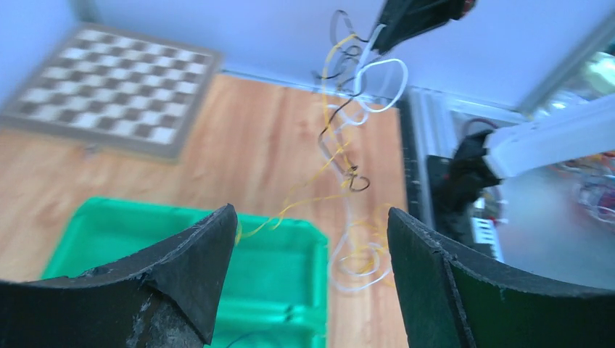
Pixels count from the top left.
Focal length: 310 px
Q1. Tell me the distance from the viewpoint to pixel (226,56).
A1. about 720 millimetres

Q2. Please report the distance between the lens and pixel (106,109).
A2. about 534 millimetres

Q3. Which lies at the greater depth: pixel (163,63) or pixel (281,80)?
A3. pixel (281,80)

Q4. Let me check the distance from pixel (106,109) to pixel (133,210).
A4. about 241 millimetres

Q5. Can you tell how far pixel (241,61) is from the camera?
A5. about 728 millimetres

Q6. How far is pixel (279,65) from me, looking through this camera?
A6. about 731 millimetres

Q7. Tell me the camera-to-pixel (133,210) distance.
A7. about 401 millimetres

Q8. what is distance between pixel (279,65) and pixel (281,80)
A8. about 39 millimetres

